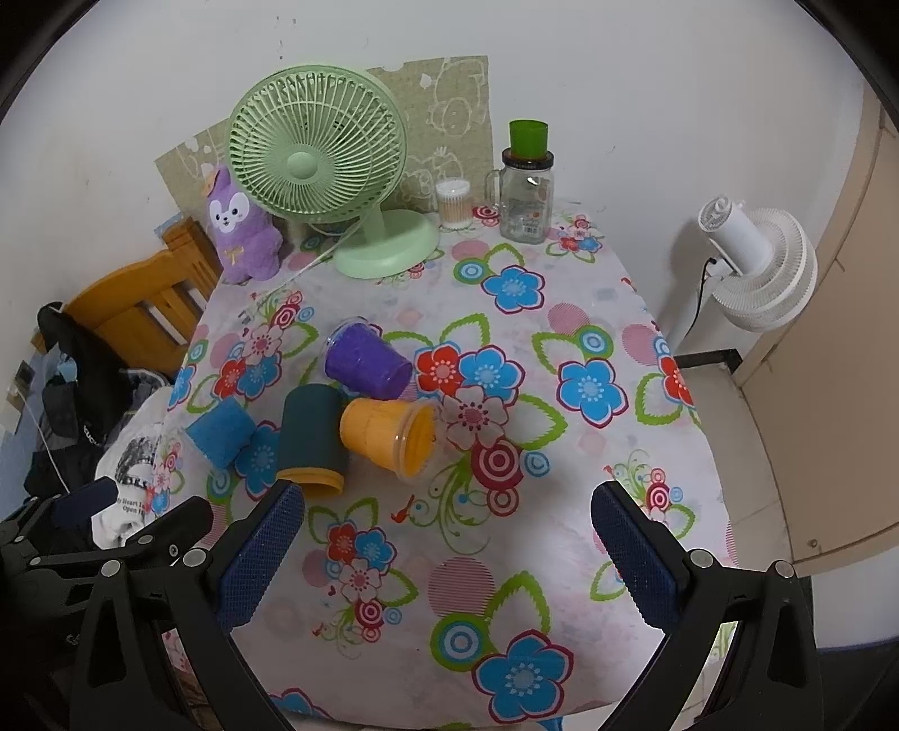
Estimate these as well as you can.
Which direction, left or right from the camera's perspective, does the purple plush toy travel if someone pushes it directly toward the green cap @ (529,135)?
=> Right
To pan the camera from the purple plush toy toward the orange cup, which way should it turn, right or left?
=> Right
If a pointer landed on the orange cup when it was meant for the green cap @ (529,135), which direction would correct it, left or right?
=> Right
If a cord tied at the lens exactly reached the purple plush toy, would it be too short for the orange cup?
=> No
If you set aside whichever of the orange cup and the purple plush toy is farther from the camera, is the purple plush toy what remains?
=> No
